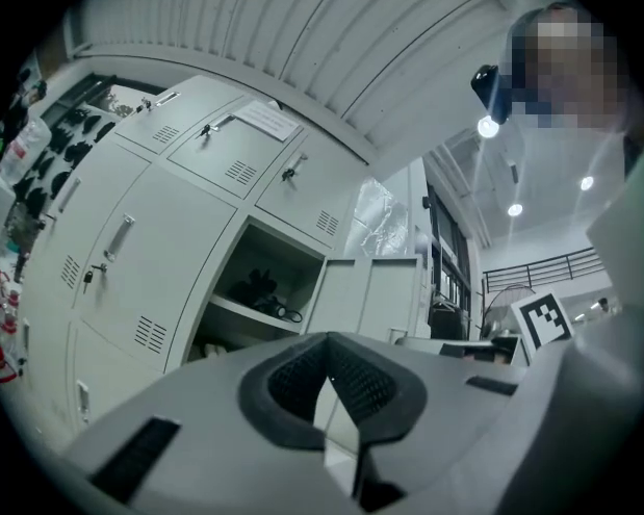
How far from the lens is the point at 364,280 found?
1.130 ft

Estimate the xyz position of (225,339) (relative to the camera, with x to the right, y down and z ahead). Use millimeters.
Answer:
(-417, 353, 572)

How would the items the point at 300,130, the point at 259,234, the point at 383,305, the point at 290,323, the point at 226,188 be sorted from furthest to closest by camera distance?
the point at 300,130 → the point at 259,234 → the point at 290,323 → the point at 226,188 → the point at 383,305

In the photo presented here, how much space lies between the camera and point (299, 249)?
1.439 ft

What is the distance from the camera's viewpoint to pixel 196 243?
11.51 inches

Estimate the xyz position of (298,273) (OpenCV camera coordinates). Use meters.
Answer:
(-0.119, 0.078, 0.775)

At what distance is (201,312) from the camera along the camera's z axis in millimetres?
285

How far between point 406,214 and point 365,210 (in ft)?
1.275

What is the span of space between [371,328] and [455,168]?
5.020 metres

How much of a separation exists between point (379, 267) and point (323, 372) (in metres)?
0.289

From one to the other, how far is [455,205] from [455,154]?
1494 mm

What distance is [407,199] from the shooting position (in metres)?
1.778

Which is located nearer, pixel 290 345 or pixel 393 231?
pixel 290 345

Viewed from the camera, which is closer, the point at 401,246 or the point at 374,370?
the point at 374,370

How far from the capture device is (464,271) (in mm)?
3904

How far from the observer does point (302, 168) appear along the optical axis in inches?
18.66

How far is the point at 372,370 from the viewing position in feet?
0.218

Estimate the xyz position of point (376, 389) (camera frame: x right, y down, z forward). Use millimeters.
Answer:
(26, 65, 61)

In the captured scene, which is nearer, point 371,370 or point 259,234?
point 371,370

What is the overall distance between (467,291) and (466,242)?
7.425ft

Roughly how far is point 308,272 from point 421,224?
6.106ft

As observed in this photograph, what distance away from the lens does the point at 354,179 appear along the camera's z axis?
0.593m

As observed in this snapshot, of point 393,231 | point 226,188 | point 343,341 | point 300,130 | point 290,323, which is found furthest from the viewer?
point 393,231
